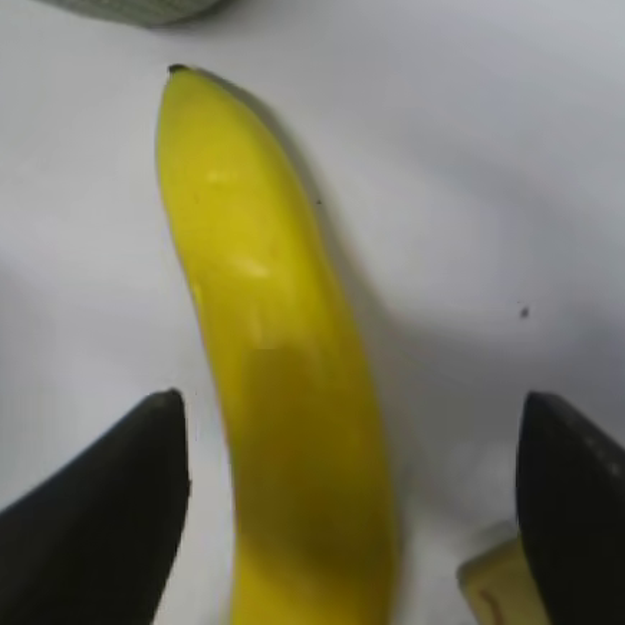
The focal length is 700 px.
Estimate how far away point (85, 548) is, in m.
0.08
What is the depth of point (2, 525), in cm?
7.9
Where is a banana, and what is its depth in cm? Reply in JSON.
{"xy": [315, 520], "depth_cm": 15.1}
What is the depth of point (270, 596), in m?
0.15
